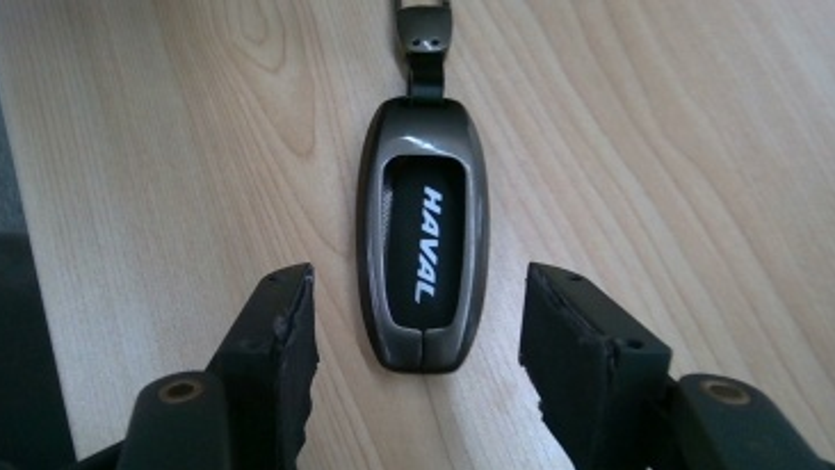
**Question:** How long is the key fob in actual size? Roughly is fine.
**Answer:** Around 84 millimeters.

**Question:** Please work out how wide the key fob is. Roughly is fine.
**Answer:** Around 39 millimeters.

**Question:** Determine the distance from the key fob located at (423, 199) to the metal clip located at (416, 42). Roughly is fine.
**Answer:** Around 61 millimeters.

